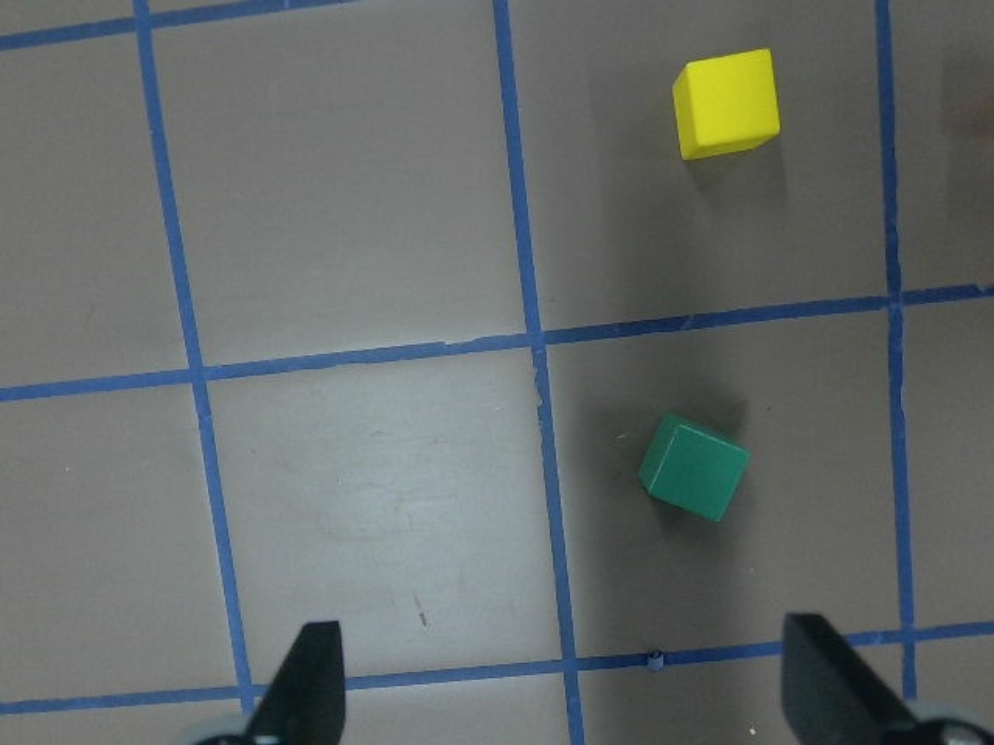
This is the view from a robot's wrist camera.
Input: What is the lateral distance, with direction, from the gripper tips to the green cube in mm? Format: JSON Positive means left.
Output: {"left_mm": -105}
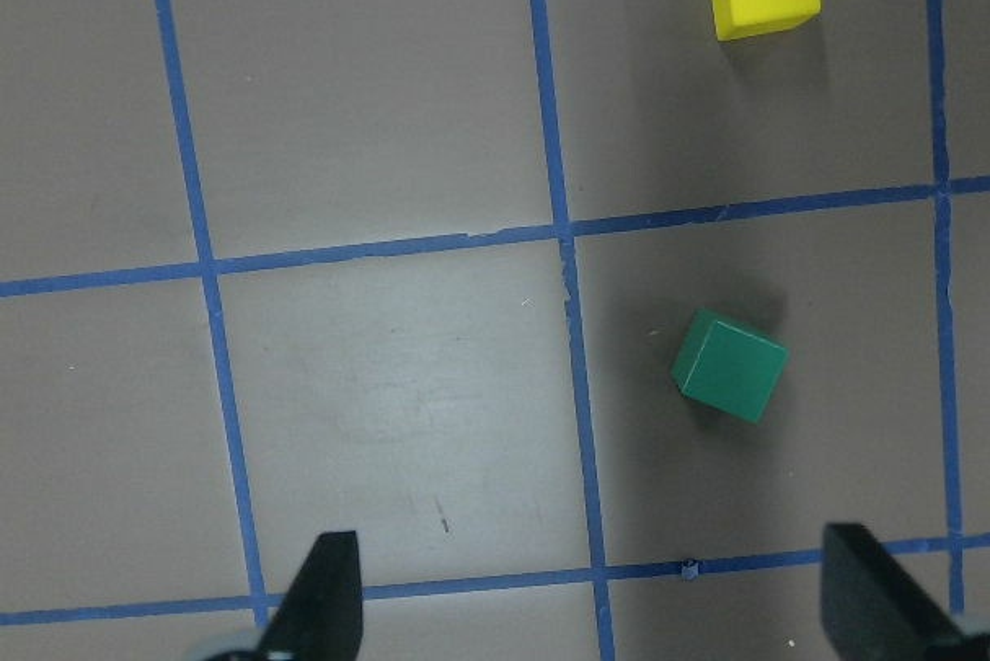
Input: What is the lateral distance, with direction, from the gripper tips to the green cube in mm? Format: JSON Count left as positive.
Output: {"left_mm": -104}
